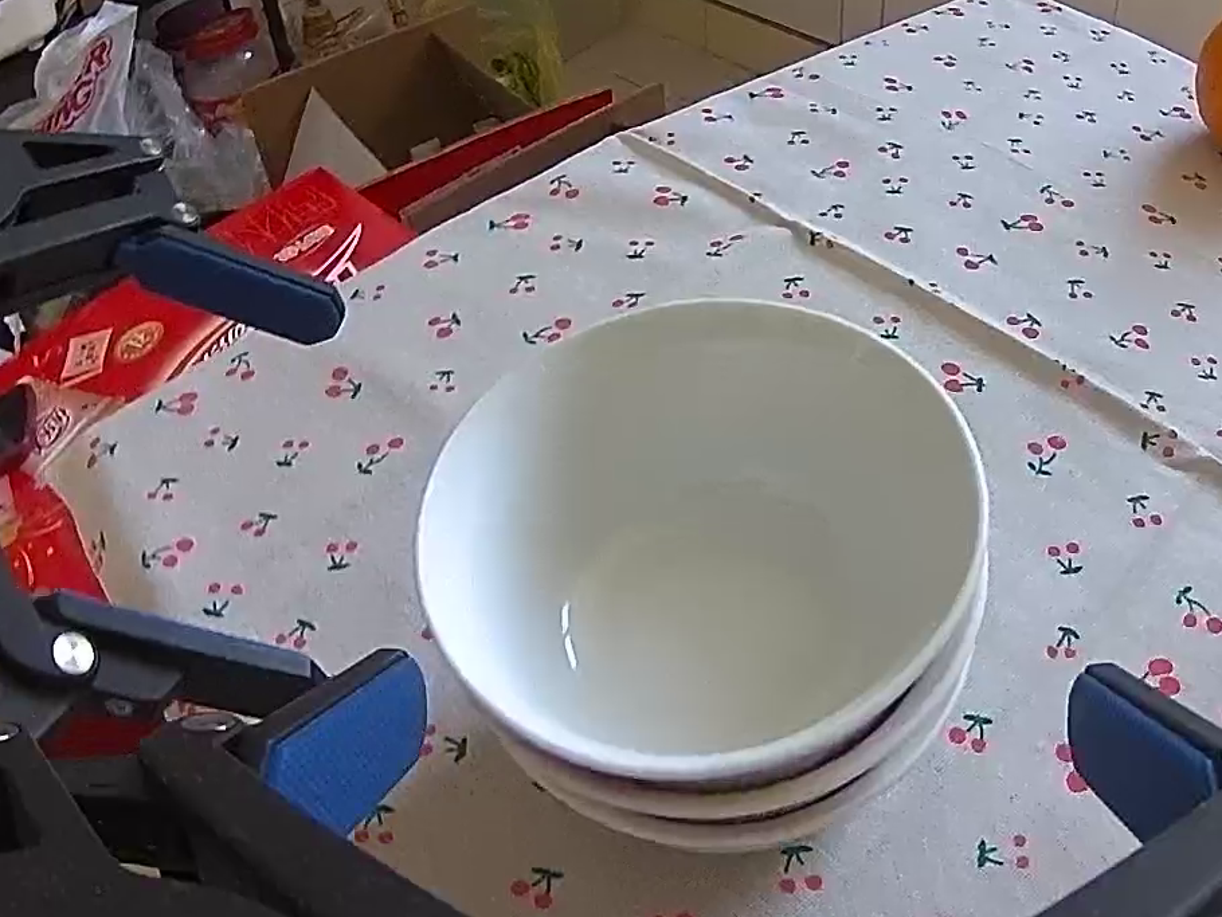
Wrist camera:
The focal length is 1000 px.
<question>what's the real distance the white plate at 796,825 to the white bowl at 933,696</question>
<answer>Estimated: 3.8 centimeters.</answer>
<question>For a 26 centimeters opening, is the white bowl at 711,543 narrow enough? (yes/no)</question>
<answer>Yes.</answer>
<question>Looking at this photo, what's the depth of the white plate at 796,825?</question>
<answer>Its depth is about 18.1 centimeters.</answer>
